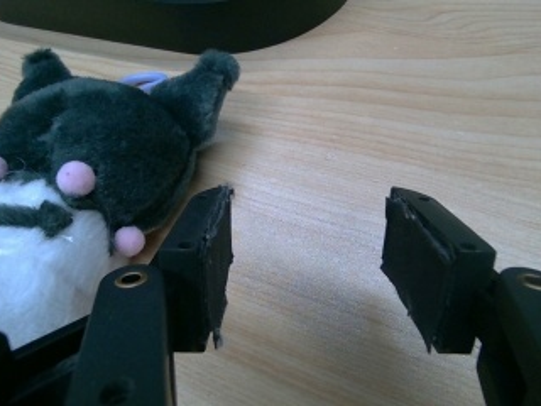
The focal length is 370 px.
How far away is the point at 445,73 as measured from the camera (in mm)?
172

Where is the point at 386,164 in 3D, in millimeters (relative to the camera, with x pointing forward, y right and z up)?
(149, 48, 16)

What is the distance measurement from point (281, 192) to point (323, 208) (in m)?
0.019

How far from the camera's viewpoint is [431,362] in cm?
10.9

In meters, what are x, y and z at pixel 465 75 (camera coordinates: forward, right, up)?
(0.169, 0.092, 0.060)

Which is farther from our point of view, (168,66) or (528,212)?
(168,66)

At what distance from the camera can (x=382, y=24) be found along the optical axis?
0.199 m

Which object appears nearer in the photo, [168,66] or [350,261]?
[350,261]

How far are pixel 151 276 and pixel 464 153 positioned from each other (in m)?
0.132

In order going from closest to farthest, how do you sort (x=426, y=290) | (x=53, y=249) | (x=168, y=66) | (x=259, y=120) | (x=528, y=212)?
(x=426, y=290)
(x=53, y=249)
(x=528, y=212)
(x=259, y=120)
(x=168, y=66)

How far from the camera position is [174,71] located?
203 mm

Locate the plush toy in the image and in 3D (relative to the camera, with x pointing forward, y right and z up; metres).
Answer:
[81,170], at (0.111, -0.056, 0.010)

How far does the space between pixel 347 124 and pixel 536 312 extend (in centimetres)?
11.9

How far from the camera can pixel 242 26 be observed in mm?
190

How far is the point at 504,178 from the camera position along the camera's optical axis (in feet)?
0.452

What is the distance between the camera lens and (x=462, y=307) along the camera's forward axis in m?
0.072

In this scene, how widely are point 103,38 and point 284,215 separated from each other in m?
0.175

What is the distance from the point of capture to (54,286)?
3.86 inches
